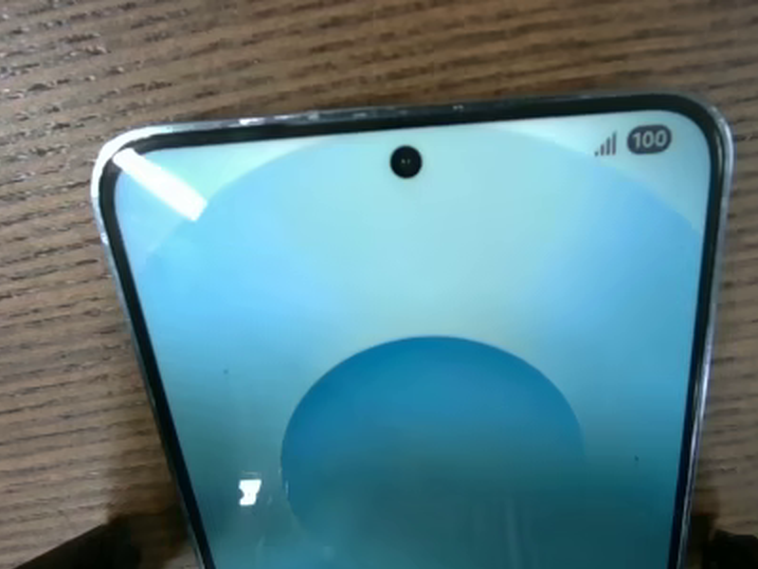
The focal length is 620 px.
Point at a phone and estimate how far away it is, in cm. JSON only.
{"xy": [415, 277], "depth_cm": 7.7}
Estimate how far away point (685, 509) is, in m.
0.095
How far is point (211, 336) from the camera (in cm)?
8.0
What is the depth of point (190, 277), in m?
0.076
